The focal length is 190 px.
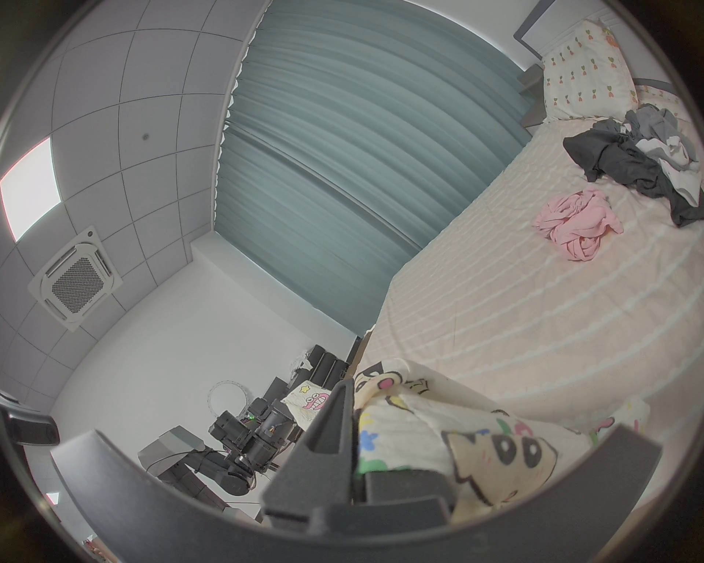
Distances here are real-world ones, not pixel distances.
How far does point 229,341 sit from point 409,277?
2.349 m

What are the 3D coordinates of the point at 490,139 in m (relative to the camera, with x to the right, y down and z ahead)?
(0.975, -0.998, 0.945)

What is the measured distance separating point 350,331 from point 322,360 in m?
0.645

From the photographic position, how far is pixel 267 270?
8.749 ft

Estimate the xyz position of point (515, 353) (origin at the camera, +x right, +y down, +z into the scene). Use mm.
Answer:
(363, 159, 320)

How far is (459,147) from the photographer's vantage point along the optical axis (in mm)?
1067

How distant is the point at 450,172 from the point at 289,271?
7.016ft

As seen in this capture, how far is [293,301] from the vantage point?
8.646 feet

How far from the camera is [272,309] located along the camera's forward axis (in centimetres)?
243.0

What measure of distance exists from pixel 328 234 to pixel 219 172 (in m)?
1.727

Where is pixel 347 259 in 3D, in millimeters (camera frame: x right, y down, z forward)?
(-46, -238, 2019)

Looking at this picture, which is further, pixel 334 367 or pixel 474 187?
pixel 334 367

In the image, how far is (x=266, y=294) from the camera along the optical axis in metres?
2.506

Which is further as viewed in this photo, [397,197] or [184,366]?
[184,366]

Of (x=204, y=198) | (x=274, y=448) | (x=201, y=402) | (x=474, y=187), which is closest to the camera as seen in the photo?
(x=274, y=448)

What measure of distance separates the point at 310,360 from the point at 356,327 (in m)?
0.788

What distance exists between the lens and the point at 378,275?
1976mm

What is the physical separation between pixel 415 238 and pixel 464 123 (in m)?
0.997

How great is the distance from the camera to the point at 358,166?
4.663ft

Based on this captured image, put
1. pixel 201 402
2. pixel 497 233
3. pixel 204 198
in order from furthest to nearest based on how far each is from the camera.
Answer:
pixel 204 198 > pixel 201 402 > pixel 497 233

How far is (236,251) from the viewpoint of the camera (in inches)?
103.72

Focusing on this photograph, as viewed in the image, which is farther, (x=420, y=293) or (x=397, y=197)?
(x=397, y=197)

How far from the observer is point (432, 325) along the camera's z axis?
2.326 ft
